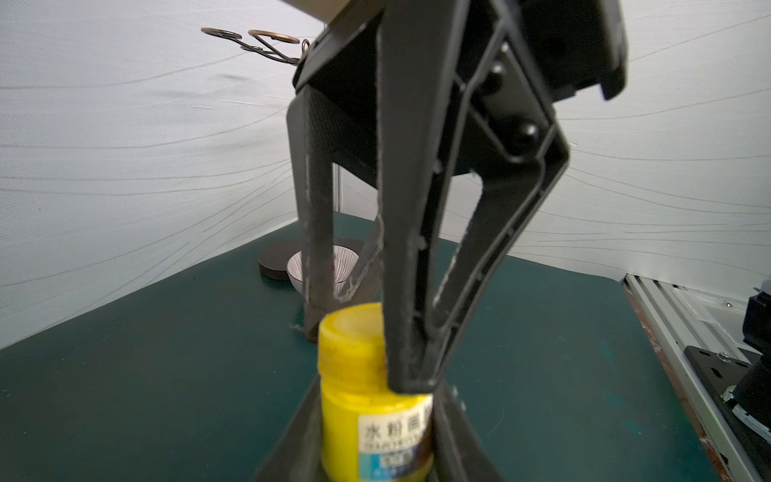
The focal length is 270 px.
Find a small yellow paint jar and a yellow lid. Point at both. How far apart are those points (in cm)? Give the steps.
Small yellow paint jar: pixel (376, 439), depth ≈ 6.6 cm
Yellow lid: pixel (351, 342), depth ≈ 7.0 cm
Gap across the image ≈ 2.2 cm
Depth gap = 7.0 − 6.6 = 0.4 cm
Straight-line distance = √(gap across the image² + depth gap²) = √(2.2² + 0.4²) = 2.2 cm
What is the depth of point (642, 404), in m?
0.296
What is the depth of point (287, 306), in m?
0.406
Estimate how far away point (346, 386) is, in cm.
6.9
